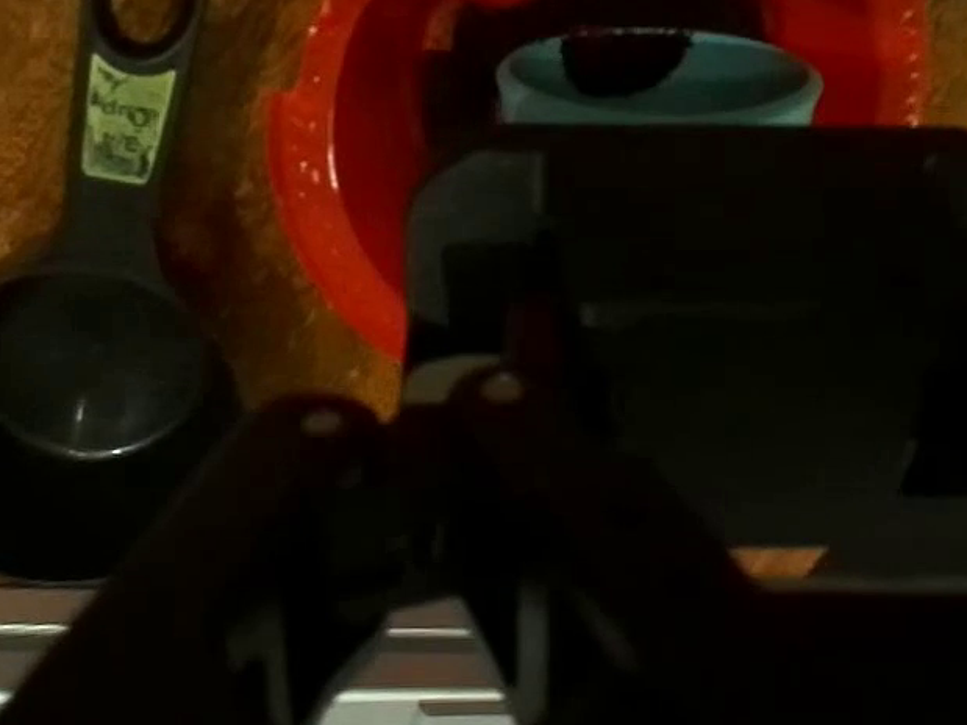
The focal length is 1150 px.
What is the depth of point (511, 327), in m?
0.143
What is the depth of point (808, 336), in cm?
14.5
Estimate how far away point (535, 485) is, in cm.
10.0
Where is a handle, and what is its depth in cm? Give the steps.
Location: (132, 77)
Edges: (73, 81), (181, 100)
Size in pixels = √((181 - 73)² + (100 - 81)²) = 110 px
Actual size ≈ 2.1 cm
Distance from the camera = focal length × actual size / size in pixels = 1150 × 2.1 / 110 = 22.0 cm
